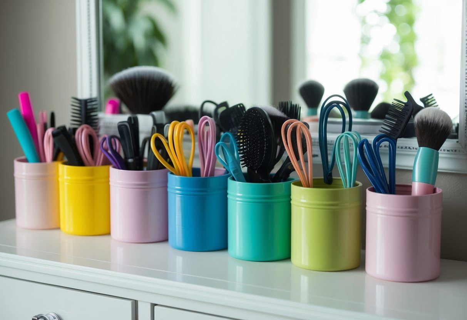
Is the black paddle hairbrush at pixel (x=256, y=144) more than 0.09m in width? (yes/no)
No.
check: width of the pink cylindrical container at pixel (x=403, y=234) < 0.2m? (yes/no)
Yes.
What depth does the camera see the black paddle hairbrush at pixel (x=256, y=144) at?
1.007m.
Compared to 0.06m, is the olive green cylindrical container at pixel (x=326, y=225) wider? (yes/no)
Yes.
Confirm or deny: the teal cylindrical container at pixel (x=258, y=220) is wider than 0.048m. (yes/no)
Yes.
